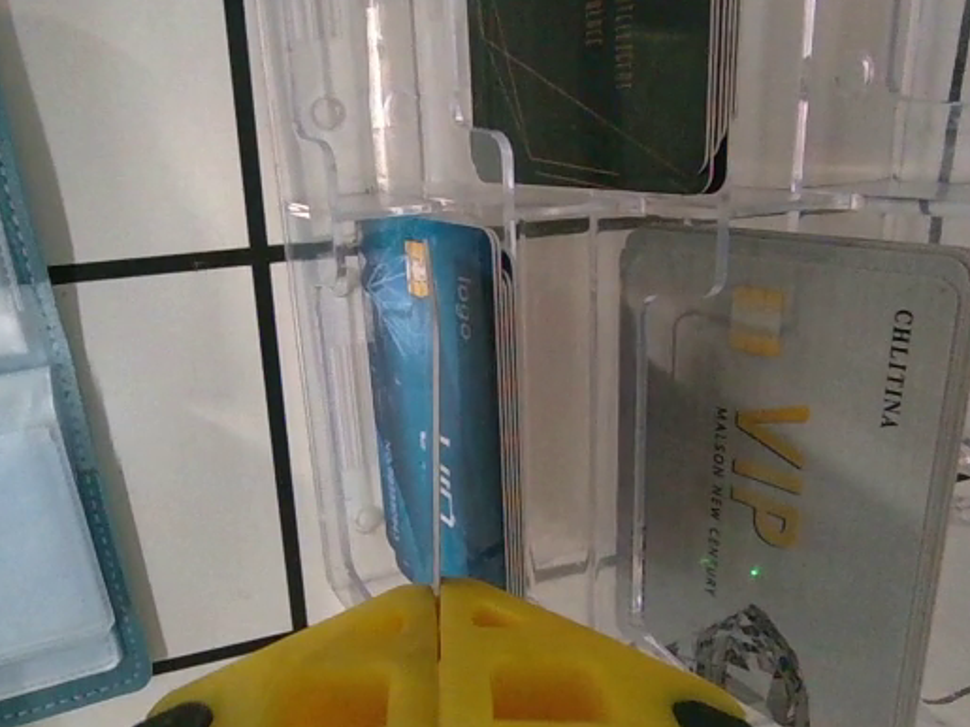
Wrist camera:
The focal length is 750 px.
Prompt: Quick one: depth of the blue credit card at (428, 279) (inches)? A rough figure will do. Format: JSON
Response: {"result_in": 5}

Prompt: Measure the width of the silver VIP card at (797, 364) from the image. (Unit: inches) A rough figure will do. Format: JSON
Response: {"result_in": 2}

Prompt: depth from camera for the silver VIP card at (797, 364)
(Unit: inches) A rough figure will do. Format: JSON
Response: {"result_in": 5}

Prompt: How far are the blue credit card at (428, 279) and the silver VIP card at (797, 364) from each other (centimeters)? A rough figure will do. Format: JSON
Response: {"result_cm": 6}

